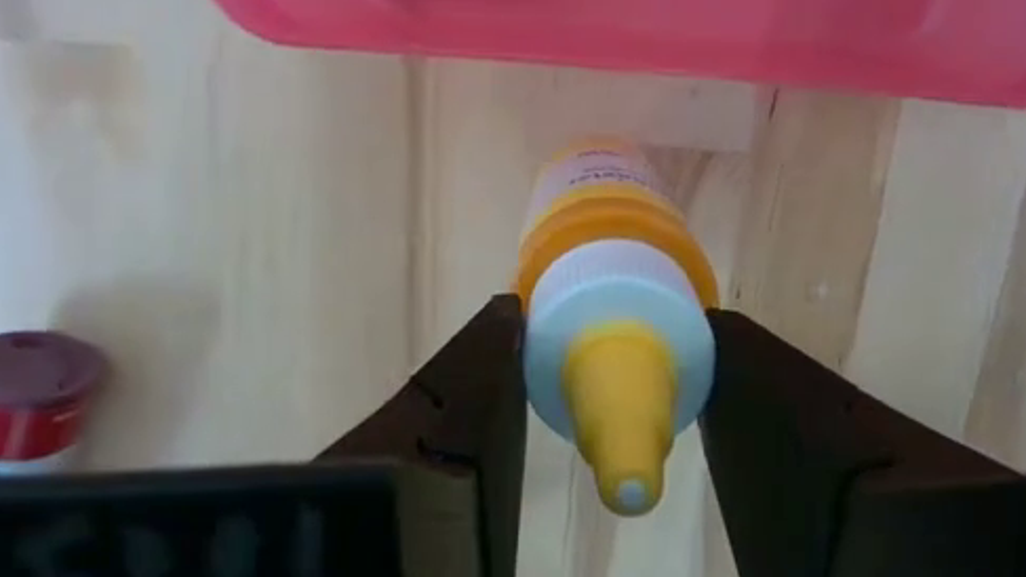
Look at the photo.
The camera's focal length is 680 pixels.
**open gripper how much for the orange-yellow cap at pixel (620, 384)? I need it in cm.**
1.1

**What depth does the camera see the orange-yellow cap at pixel (620, 384) at? I need it in cm.**
8.2

